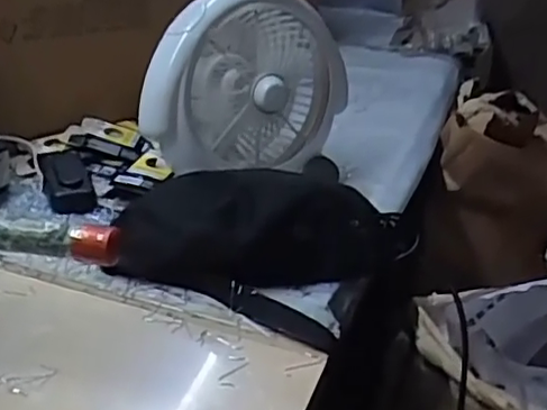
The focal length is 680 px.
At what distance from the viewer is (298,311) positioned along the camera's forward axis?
579 millimetres

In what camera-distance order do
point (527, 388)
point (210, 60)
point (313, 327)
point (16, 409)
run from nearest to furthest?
point (16, 409) → point (313, 327) → point (527, 388) → point (210, 60)

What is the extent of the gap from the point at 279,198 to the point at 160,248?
0.115 metres

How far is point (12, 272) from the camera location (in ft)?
2.004

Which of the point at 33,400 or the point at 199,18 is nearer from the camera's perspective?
the point at 33,400

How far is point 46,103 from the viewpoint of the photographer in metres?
0.911

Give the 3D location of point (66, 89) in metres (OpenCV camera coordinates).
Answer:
(-0.276, -0.154, 0.897)

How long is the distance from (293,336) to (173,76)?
1.078 feet

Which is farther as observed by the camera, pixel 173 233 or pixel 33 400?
pixel 173 233

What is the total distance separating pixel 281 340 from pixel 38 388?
0.191 m

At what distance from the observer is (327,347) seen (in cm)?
55.9

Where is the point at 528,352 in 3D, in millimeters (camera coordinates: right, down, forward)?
(329, 190, 887)

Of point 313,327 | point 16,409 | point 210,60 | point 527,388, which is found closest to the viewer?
point 16,409

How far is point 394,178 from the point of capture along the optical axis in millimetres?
879

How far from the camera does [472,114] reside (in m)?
1.158

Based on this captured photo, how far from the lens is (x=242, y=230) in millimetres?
583

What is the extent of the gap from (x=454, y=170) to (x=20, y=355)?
0.703 metres

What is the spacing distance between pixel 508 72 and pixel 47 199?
114.5cm

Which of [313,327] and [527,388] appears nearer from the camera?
[313,327]

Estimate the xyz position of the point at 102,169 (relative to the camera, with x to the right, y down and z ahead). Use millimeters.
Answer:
(-207, -44, 815)

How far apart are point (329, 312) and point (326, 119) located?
0.996 ft

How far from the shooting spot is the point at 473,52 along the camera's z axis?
1399 millimetres

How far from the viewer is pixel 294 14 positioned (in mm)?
753
